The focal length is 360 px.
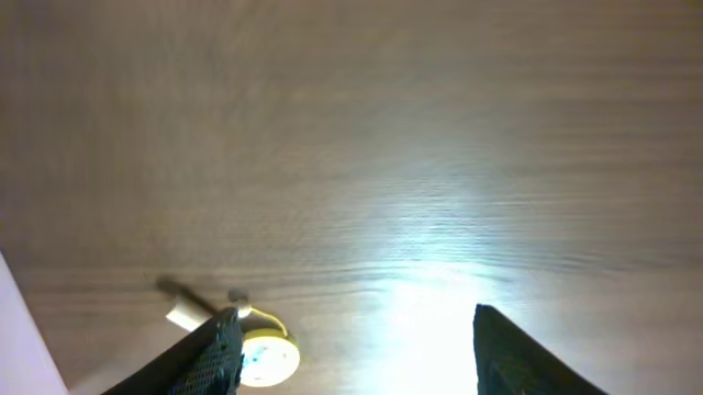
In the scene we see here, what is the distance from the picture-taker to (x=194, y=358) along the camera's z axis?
0.070 metres

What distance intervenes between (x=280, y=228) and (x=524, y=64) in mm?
177

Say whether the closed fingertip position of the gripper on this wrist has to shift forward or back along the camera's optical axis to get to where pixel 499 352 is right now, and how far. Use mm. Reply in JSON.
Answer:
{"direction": "back", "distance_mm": 27}

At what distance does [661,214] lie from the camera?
25.9cm

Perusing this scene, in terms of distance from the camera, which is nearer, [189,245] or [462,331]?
[462,331]

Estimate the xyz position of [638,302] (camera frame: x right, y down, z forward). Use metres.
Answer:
(0.239, 0.088, 0.291)

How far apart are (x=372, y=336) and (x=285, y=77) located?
196mm

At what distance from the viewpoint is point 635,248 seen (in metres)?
0.268

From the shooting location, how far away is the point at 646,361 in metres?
0.320

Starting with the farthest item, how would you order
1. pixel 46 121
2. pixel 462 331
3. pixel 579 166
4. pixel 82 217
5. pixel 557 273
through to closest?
pixel 557 273 > pixel 579 166 > pixel 82 217 > pixel 46 121 > pixel 462 331

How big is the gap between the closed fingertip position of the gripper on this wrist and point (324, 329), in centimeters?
18.2

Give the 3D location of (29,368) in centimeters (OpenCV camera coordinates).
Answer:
(-22.0, 11.9, 24.4)

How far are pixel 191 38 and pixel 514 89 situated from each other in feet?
0.601

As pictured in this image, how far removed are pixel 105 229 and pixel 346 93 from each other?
0.167m

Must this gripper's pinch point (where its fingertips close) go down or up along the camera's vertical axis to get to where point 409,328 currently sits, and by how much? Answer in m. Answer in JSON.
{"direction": "down", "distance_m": 0.067}

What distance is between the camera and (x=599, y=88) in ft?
0.712

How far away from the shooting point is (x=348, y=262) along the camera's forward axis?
9.62 inches

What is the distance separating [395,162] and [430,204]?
0.125 feet

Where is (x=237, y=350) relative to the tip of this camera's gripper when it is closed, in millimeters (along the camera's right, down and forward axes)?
(-29, 5, -3)

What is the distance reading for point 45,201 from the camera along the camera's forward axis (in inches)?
8.10

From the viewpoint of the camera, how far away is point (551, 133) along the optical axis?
225 mm

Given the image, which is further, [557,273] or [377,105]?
[557,273]

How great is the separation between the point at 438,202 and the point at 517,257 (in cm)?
8.0

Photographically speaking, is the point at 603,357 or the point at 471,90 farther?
the point at 603,357

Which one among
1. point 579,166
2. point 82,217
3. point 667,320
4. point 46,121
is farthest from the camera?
point 667,320

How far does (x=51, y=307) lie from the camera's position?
9.13 inches

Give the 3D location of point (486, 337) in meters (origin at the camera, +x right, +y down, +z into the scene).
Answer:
(0.029, 0.029, 0.074)
